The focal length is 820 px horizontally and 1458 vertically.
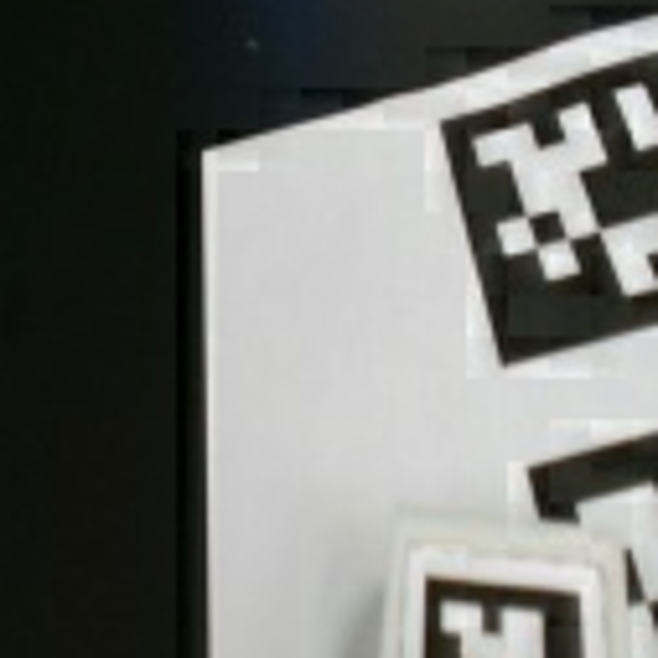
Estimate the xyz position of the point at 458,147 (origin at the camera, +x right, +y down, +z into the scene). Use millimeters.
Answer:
(28, -22, 177)

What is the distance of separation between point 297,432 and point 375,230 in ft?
0.118

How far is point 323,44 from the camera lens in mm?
206

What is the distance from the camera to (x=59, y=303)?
167 millimetres

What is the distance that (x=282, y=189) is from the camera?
0.583ft

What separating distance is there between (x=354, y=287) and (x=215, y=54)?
0.070 m

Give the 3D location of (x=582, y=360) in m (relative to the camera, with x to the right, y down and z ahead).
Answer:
(0.044, 0.003, 0.143)

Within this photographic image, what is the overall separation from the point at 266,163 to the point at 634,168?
77mm

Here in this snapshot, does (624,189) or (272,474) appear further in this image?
(624,189)

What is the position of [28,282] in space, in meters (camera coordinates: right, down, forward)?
(-0.063, -0.006, 0.172)

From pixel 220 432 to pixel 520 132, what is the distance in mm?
76

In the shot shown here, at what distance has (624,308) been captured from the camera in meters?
0.148

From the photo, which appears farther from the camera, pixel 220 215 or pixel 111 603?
pixel 220 215

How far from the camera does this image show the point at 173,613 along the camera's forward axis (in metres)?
0.126

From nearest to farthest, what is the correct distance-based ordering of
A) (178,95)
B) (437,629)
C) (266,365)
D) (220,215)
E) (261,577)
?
1. (437,629)
2. (261,577)
3. (266,365)
4. (220,215)
5. (178,95)

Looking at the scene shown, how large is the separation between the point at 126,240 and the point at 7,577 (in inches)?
2.14

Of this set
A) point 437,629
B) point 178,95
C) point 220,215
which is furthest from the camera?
point 178,95

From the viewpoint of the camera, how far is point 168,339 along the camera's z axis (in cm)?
15.8

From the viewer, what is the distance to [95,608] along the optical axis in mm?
128

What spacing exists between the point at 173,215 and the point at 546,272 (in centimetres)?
7.8

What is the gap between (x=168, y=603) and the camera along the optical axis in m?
0.127

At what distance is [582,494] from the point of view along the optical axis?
12.9 centimetres

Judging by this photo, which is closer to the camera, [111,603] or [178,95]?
[111,603]
